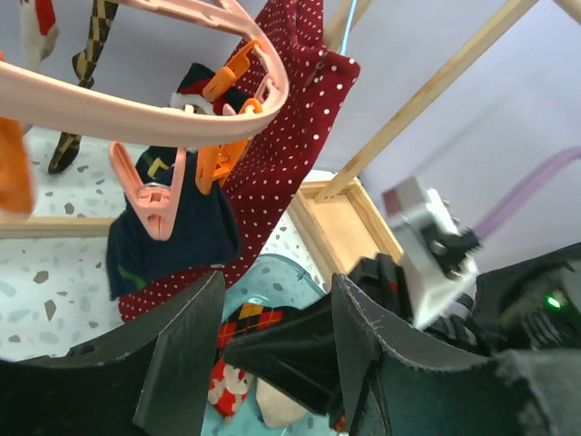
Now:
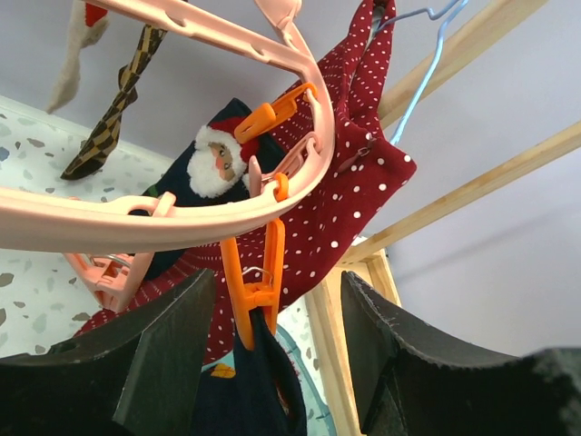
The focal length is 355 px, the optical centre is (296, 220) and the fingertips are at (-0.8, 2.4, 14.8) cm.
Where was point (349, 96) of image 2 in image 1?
[297, 34]
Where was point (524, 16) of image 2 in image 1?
out of view
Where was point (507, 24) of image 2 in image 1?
out of view
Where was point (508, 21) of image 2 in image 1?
out of view
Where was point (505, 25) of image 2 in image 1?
out of view
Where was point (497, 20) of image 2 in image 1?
out of view
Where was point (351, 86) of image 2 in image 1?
[296, 25]
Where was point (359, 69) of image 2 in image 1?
[299, 9]
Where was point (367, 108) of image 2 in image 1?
[314, 40]
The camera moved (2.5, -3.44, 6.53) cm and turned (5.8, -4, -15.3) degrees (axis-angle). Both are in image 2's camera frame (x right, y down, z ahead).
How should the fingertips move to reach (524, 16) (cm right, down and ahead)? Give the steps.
In image 1: out of view, so can't triangulate
Estimated depth ≈ 22.9 cm
Right of the camera ≈ 14.9 cm
Down from the camera ≈ -13.4 cm
From the fingertips = (right, down, depth) − fingertips = (14.9, -13.4, 22.9) − (-0.8, 2.4, 14.8) = (15.7, -15.8, 8.1) cm
Would the fingertips close on that exact spot? no
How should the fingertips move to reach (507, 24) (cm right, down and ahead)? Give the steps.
In image 1: out of view, so can't triangulate
Estimated depth ≈ 23.6 cm
Right of the camera ≈ 14.2 cm
Down from the camera ≈ -13.2 cm
From the fingertips = (right, down, depth) − fingertips = (14.2, -13.2, 23.6) − (-0.8, 2.4, 14.8) = (15.0, -15.6, 8.8) cm
Would the fingertips close on that exact spot? no
